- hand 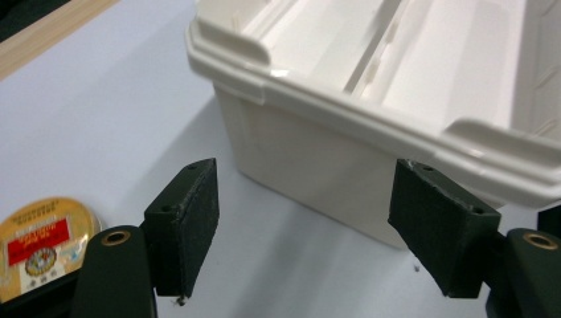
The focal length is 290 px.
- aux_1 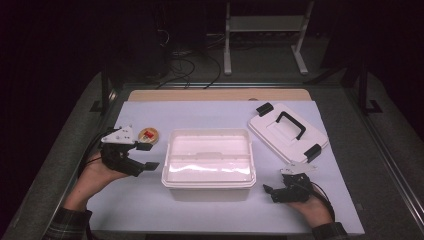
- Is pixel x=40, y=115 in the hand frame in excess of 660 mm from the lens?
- No
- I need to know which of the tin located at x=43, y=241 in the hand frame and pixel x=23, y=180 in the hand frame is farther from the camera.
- Pixel x=23, y=180 in the hand frame
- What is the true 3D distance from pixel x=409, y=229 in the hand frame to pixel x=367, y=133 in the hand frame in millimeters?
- 49 mm
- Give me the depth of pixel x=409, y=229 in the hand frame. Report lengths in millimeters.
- 90 mm
